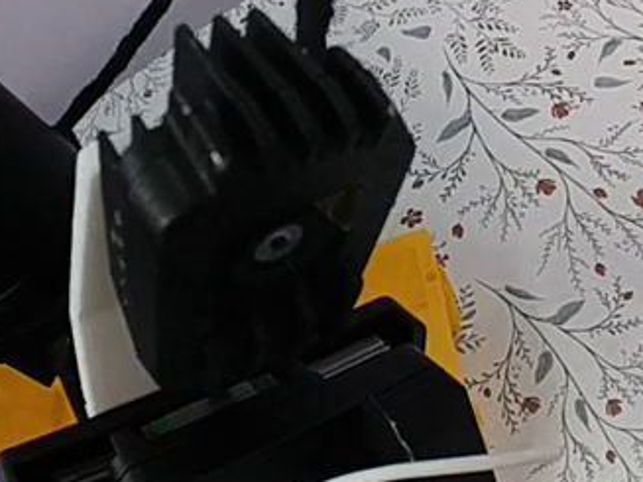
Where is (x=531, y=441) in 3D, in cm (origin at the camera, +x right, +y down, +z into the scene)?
(13.2, 12.6, 39.4)

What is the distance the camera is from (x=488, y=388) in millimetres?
423

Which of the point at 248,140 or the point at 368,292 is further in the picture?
the point at 368,292

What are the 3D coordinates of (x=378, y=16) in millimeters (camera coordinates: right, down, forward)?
(59, -225, 650)

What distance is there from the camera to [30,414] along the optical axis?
1.590 ft

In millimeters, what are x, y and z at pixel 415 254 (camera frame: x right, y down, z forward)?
(58, 9, 408)

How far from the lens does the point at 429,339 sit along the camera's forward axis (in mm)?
381

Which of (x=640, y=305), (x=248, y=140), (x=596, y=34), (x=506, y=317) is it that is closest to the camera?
(x=248, y=140)

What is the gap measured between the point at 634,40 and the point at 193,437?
0.532 m

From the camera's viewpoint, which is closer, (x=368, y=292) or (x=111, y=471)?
(x=111, y=471)

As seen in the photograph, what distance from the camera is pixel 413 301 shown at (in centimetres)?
42.1

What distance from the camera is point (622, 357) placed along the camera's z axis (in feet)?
1.308

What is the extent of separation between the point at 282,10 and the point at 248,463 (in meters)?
0.672

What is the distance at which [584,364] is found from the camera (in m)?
0.406

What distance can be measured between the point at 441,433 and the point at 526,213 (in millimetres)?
373

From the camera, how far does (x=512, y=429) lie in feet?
1.323

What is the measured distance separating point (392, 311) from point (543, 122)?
0.403m

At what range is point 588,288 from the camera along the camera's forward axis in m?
0.430

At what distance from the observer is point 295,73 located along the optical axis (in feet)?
0.254

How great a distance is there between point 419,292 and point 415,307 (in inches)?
0.43

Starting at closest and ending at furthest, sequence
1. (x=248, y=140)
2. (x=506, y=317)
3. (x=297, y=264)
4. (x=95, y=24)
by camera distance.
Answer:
1. (x=248, y=140)
2. (x=297, y=264)
3. (x=506, y=317)
4. (x=95, y=24)

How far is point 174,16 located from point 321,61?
76.4 centimetres

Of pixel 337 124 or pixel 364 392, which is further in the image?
pixel 364 392
